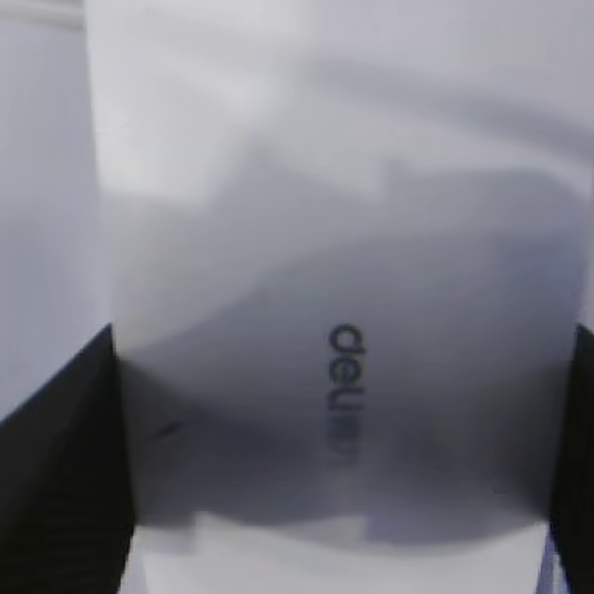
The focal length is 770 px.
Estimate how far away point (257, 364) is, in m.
0.100
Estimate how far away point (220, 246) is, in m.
0.095
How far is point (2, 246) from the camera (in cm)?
39.2
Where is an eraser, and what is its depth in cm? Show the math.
Position in the image: (347, 173)
Edges: (105, 235), (590, 235)
Size in the image = 590 - 105 = 485 px
Actual size ≈ 6.0 cm
Distance from the camera = focal length * actual size / size in the image = 770 * 6.0 / 485 = 9.5 cm
